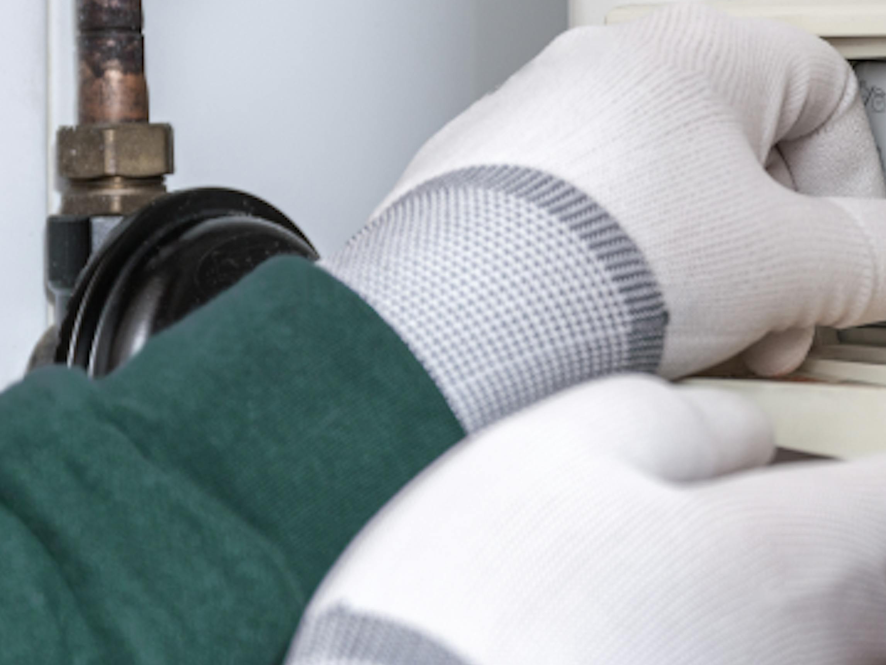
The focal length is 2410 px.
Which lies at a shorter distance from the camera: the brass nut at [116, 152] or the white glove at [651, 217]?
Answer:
The white glove.
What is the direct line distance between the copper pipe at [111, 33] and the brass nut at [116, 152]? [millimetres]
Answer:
~37 mm.
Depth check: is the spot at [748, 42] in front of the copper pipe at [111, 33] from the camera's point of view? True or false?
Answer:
True.
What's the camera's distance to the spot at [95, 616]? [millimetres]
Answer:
~466 mm.
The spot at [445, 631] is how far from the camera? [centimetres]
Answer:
~44.9 cm.
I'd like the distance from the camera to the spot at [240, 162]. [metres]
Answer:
~0.779 m.
